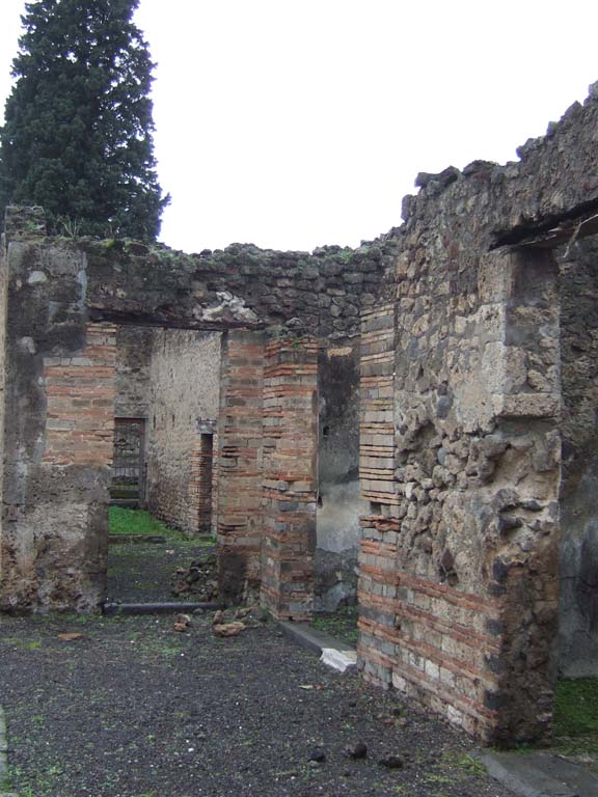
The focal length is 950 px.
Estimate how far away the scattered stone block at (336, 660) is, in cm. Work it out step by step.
Opposite edges: (319, 658), (357, 663)
Actual span ≈ 29.5 cm
Apparent span = √((357 − 319)² + (663 − 658)²) = 38 px
Depth = focal length × actual span / apparent span = 950 × 29.5 / 38 = 737.5 cm
